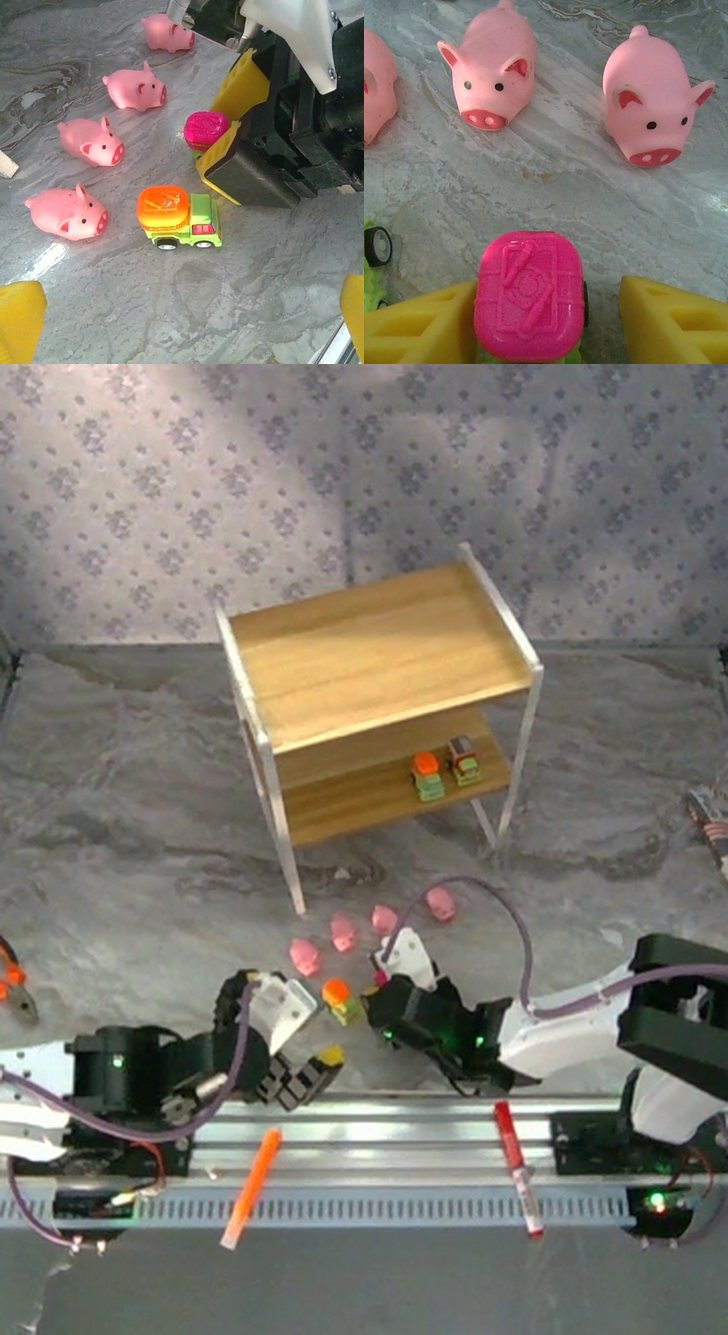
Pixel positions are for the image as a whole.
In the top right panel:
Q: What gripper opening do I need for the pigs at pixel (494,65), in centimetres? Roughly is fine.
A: About 4 centimetres.
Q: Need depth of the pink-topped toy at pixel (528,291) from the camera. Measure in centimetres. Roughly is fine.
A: About 7 centimetres.
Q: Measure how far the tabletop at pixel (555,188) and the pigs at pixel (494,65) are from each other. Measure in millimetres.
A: About 48 millimetres.
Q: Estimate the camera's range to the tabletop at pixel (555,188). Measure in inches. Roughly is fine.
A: About 4 inches.
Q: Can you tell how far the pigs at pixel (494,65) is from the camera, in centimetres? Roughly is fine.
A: About 10 centimetres.
